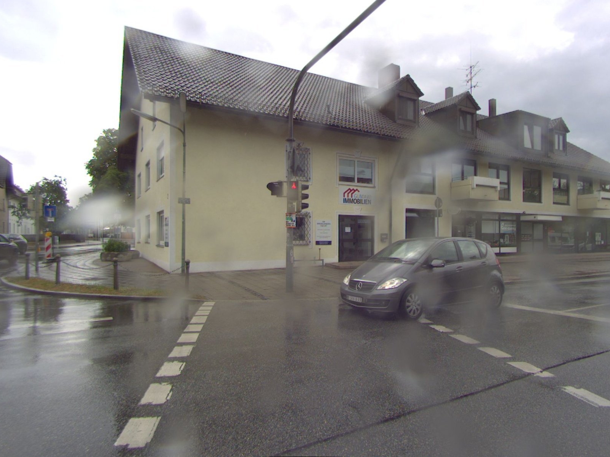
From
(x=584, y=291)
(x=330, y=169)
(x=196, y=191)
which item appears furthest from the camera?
(x=330, y=169)

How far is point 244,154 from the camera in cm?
1525

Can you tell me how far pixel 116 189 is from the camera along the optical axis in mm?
28816

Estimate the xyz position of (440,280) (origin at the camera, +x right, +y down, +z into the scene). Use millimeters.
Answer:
(2684, 995, 7455)

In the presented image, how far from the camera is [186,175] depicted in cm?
1415

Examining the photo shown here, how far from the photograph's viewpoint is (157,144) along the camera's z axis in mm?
16469

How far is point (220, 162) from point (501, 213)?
1852 cm

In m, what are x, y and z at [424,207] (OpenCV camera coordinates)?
(6.37, -1.08, 20.09)

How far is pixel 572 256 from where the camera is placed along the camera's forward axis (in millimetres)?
24858

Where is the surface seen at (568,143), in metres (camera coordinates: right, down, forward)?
(23.37, -7.23, 33.45)

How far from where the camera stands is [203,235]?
1441cm

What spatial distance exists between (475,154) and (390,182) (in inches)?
271

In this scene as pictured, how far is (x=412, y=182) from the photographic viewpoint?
20.2 meters

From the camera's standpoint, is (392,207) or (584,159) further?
(584,159)

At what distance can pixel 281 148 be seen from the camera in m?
16.1

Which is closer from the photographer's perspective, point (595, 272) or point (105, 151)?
point (595, 272)

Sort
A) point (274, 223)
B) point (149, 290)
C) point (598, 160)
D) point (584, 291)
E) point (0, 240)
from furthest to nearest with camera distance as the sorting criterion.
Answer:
point (598, 160)
point (0, 240)
point (274, 223)
point (584, 291)
point (149, 290)

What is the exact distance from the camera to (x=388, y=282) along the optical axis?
7669 millimetres

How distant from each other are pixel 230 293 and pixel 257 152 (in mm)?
5627

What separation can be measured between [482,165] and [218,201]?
647 inches

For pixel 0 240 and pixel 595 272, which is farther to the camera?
pixel 0 240

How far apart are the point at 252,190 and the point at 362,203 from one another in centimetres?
571

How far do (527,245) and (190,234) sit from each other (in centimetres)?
2185
